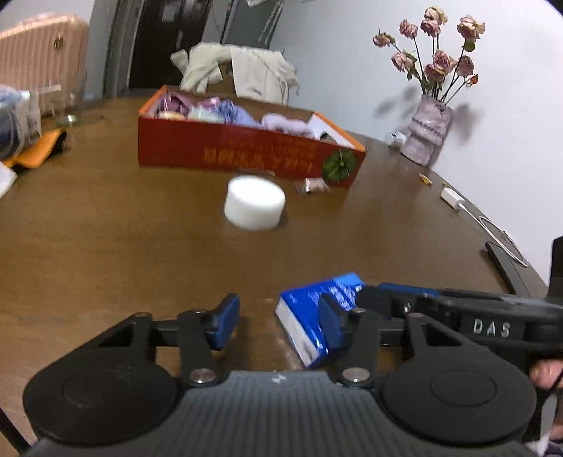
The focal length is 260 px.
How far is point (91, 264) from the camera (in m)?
0.169
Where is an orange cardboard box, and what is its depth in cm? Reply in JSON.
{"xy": [167, 143], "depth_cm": 28.9}
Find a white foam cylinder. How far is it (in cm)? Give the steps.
Location: (255, 202)
Endpoints: (226, 198), (283, 209)
Size in the image = √((283 − 226)² + (209 − 198)²) = 58 px
True size ≈ 5.7 cm
Distance = focal length × true size / size in the image = 260 × 5.7 / 58 = 25.6 cm
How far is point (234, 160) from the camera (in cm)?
33.1
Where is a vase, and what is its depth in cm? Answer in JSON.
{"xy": [429, 124], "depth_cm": 70.5}
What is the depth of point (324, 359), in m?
0.157
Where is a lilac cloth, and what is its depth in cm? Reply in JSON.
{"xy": [276, 122], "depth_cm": 48.1}
